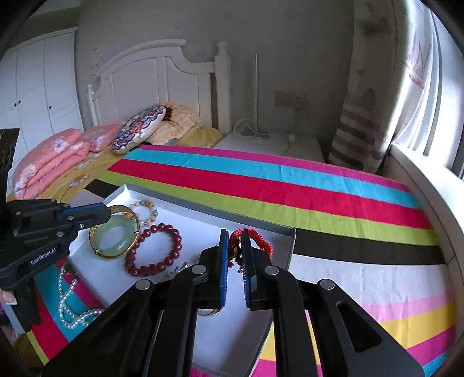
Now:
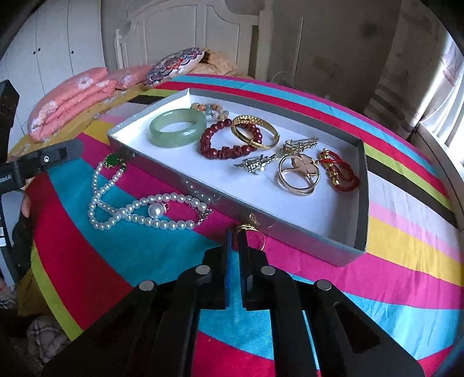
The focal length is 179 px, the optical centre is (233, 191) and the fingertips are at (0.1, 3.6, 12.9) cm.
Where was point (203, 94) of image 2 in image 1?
[138, 190]
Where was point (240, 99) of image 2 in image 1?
[169, 195]
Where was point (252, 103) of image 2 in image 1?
[179, 200]
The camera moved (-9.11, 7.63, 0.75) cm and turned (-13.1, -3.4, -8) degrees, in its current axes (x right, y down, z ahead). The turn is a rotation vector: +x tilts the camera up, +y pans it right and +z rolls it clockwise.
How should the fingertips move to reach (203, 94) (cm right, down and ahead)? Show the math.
Match in image 1: (138, 190)
Lens distortion: too large to triangulate
Depth by eye ≈ 26.8 cm
Right of the camera ≈ -5.0 cm
Down from the camera ≈ -16.4 cm
Offset = (right, down, depth) − fingertips = (-5.0, -16.4, 26.8) − (0.1, 3.6, 12.9) = (-5.1, -20.0, 13.9) cm
If I closed now, would that point be between the fingertips? no
